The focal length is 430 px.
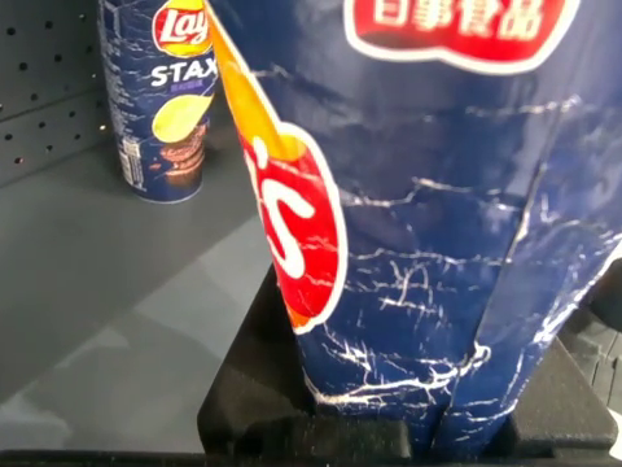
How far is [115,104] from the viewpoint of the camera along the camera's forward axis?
32.1cm

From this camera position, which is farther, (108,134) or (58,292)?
(108,134)

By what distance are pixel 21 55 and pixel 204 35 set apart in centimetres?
13.0

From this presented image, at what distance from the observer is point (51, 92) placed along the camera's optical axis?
1.126 feet

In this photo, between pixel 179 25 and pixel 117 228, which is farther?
pixel 117 228

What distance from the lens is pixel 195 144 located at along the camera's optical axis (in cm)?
36.2

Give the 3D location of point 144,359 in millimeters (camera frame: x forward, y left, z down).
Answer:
(296, 111, 85)

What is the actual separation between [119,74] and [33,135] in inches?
4.16

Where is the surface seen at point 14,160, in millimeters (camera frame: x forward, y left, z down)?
(350, 227, -56)

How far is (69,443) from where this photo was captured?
0.255m

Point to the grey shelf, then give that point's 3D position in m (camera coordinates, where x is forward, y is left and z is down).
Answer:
(62,324), at (0.299, 0.165, 0.061)

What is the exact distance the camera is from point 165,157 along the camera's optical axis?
35.3 centimetres

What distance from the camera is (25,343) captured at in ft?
0.937

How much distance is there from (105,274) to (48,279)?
3.6cm

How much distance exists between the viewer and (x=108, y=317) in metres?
0.309

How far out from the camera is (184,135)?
34.6 centimetres

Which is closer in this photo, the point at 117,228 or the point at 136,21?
the point at 136,21

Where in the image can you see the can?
[450,221]

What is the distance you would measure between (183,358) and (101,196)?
16.2cm
